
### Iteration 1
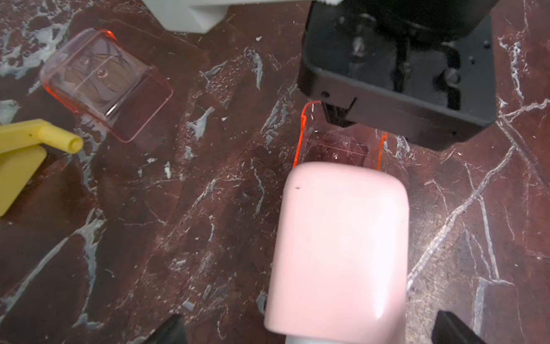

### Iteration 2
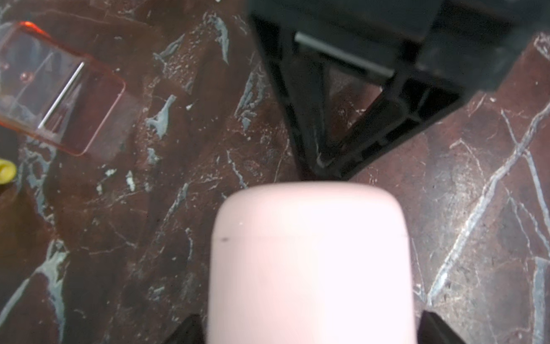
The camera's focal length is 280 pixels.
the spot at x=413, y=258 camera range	13.6 centimeters.
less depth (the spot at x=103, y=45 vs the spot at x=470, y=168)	The spot at x=470, y=168.
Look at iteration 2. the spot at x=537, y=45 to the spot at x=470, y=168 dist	8.7 centimeters.
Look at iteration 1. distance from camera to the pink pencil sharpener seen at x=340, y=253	10.6 centimeters.
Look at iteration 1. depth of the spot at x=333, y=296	10.2 centimeters.
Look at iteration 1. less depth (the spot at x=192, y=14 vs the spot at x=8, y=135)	The spot at x=192, y=14.
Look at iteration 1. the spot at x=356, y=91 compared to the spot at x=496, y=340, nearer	The spot at x=356, y=91.
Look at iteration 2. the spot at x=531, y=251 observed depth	12.6 centimeters.
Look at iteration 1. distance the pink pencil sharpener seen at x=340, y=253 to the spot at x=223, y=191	11.1 centimeters.
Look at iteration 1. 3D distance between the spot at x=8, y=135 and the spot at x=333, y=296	18.2 centimeters.
